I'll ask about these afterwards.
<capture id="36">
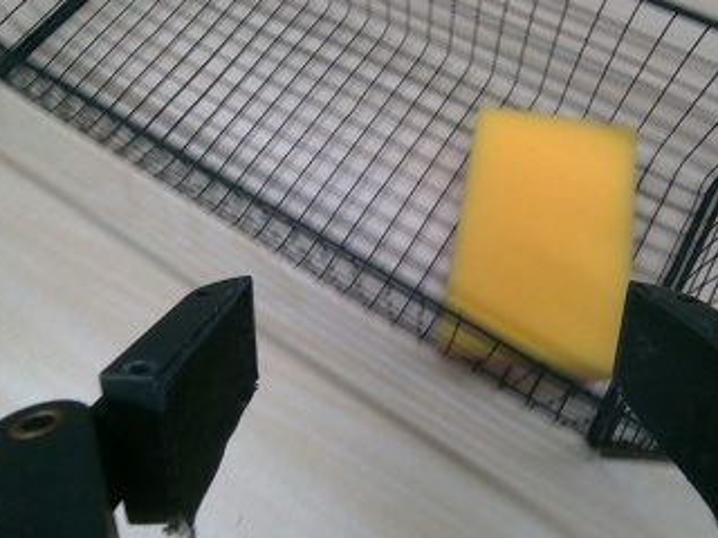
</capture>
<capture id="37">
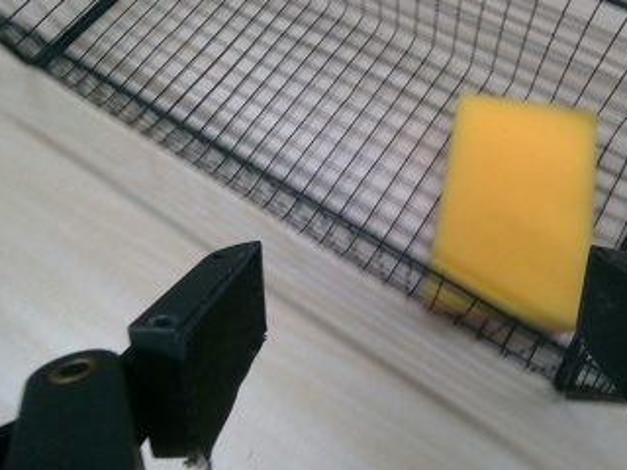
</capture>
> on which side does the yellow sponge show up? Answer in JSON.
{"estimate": "right"}
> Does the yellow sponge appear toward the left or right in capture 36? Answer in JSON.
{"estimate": "right"}
